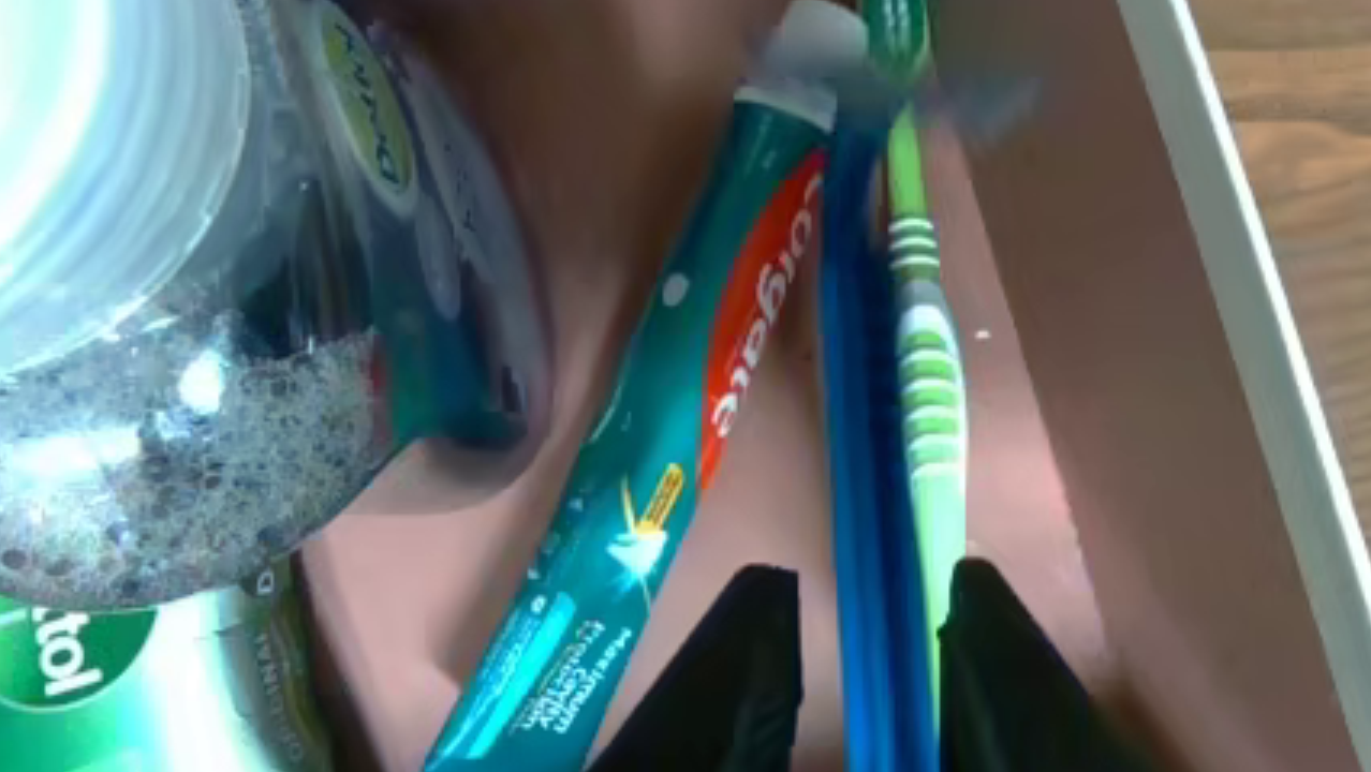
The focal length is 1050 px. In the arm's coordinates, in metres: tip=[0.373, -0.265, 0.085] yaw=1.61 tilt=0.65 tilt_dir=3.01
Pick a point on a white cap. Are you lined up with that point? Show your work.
White cap: at (1, 85)
Going straight down, the gripper lands at: (770, 530)
Gap right in the picture ≈ -0.055 m
Gap up in the picture ≈ 0.036 m
Picture right, in the arm's axes = (cos(yaw), sin(yaw)) = (cos(1.61), sin(1.61)) = (-0.039, 0.999)
Picture up, in the arm's axes = (-sin(yaw), cos(yaw)) = (-0.999, -0.039)
Move = gap right · picture right + gap up · picture up = -0.055 · (-0.039, 0.999) + 0.036 · (-0.999, -0.039) = (-0.034, -0.056) m
Goal = tip + move = (0.373, -0.265) + (-0.034, -0.056) = (0.339, -0.321) m
Length of the move = √((-0.034)² + (-0.056)²) = 0.066 m
Lined up (within 0.02 m)? 0.066 ≥ 0.02, so no
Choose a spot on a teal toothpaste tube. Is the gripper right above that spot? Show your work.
Teal toothpaste tube: at (683, 455)
Going straight down, the gripper lands at: (770, 530)
Gap right in the picture ≈ -0.015 m
Gap up in the picture ≈ 0.014 m
Picture right, in the arm's axes = (cos(yaw), sin(yaw)) = (cos(1.61), sin(1.61)) = (-0.039, 0.999)
Picture up, in the arm's axes = (-sin(yaw), cos(yaw)) = (-0.999, -0.039)
Move = gap right · picture right + gap up · picture up = -0.015 · (-0.039, 0.999) + 0.014 · (-0.999, -0.039) = (-0.013, -0.016) m
Goal = tip + move = (0.373, -0.265) + (-0.013, -0.016) = (0.360, -0.281) m
Length of the move = √((-0.013)² + (-0.016)²) = 0.021 m
Lined up (within 0.02 m)? 0.021 ≥ 0.02, so no
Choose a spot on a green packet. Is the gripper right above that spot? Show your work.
Green packet: at (30, 693)
Going straight down, the gripper lands at: (770, 530)
Gap right in the picture ≈ -0.102 m
Gap up in the picture ≈ -0.019 m
Picture right, in the arm's axes = (cos(yaw), sin(yaw)) = (cos(1.61), sin(1.61)) = (-0.039, 0.999)
Picture up, in the arm's axes = (-sin(yaw), cos(yaw)) = (-0.999, -0.039)
Move = gap right · picture right + gap up · picture up = -0.102 · (-0.039, 0.999) + (-0.019) · (-0.999, -0.039) = (0.023, -0.101) m
Goal = tip + move = (0.373, -0.265) + (0.023, -0.101) = (0.396, -0.366) m
Length of the move = √(0.023² + (-0.101)²) = 0.104 m
Lined up (within 0.02 m)? 0.104 ≥ 0.02, so no
